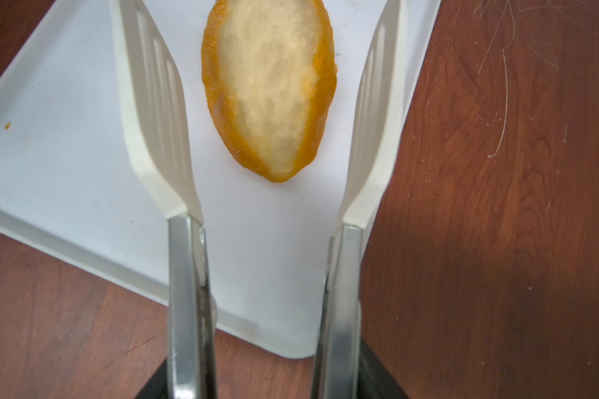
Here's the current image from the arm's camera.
(1) My fingers vs the white tray at (43,180): how far apart, left to right?
[A] 15.0 cm to the right [B] 15.0 cm to the left
Solution: B
(2) How far in the gripper's pointing direction does the white tray at (43,180) lie beyond the fingertips?
[A] 9.3 cm [B] 4.5 cm [C] 19.6 cm
Solution: A
(3) How distant is the large flour-dusted loaf at (267,40) from the gripper fingertips?
[A] 22.5 cm [B] 14.7 cm [C] 9.6 cm
Solution: B
